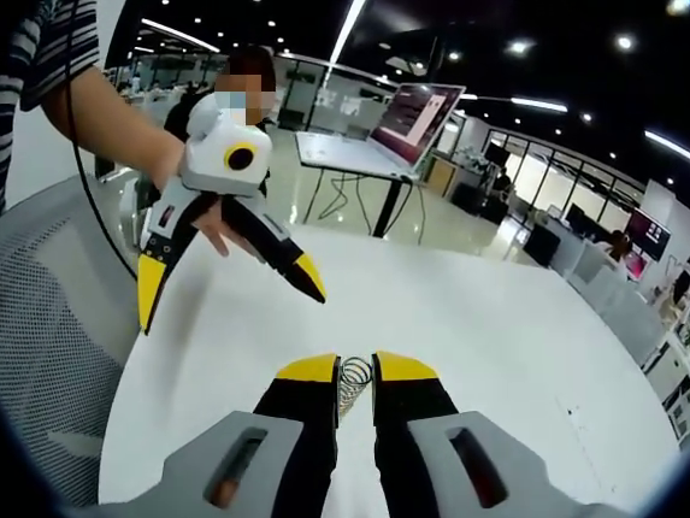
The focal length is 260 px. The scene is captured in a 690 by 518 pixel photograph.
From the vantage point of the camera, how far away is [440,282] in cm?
49.1

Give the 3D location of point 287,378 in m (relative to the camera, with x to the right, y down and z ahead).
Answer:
(-0.022, 0.045, 0.087)

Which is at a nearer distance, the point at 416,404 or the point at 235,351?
the point at 416,404

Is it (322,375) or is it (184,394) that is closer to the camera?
(322,375)

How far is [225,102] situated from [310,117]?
18.377 ft

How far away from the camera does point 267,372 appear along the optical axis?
237 mm

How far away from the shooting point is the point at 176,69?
11.901 feet

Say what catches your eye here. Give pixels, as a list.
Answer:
- spring [355, 381]

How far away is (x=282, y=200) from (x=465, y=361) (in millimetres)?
2575

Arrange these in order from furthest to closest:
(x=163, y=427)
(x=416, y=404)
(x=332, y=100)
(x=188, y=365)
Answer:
(x=332, y=100) > (x=188, y=365) > (x=163, y=427) > (x=416, y=404)

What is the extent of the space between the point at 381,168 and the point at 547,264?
447.5 centimetres

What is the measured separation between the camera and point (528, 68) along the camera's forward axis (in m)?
2.435

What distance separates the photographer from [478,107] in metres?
4.717

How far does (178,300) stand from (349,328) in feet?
0.742

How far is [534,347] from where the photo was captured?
37.1cm

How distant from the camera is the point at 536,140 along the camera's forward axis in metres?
4.225

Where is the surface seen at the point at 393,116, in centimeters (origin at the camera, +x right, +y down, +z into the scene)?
(14.8, -43.5, 68.6)

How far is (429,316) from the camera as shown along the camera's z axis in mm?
390
